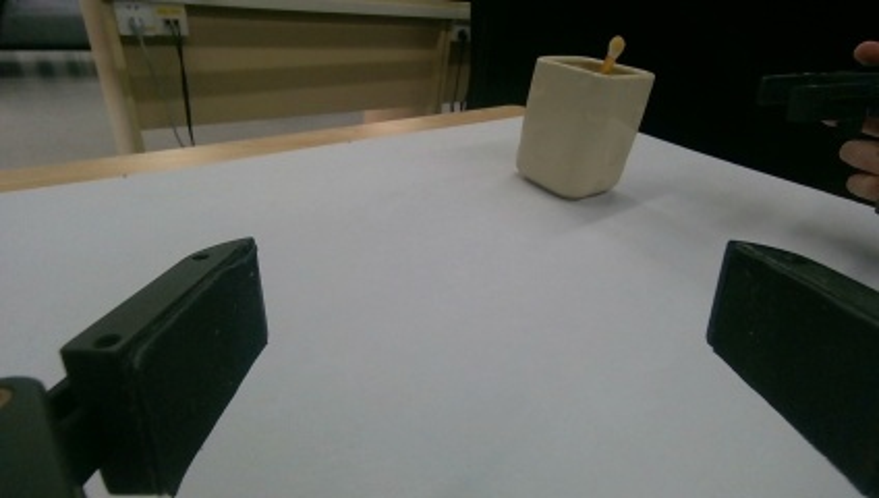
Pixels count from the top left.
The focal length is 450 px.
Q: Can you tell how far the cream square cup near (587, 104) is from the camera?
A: 35.9 cm
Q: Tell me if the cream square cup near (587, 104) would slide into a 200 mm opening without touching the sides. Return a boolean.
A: True
